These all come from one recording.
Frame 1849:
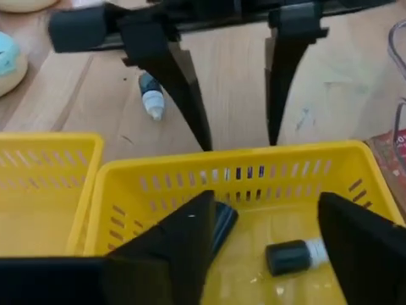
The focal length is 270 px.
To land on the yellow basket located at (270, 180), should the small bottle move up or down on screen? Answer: up
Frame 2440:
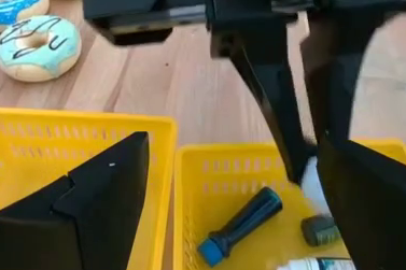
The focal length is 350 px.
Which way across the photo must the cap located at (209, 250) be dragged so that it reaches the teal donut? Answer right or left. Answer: left
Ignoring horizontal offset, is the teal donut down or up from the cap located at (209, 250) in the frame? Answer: up
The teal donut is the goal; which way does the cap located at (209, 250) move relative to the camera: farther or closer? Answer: farther
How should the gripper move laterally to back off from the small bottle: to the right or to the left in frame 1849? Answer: left
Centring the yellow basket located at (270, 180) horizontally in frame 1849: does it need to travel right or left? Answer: left
